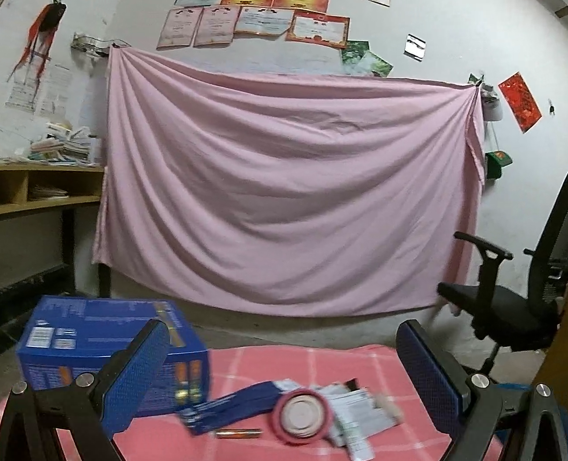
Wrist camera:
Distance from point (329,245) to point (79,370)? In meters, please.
1.027 meters

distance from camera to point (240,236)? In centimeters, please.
108.8 centimeters

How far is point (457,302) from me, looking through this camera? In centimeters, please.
76.8 centimeters

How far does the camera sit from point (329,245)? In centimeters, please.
111.3 centimeters

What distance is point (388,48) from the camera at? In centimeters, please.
102.0 centimeters

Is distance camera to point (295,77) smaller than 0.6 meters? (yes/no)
No

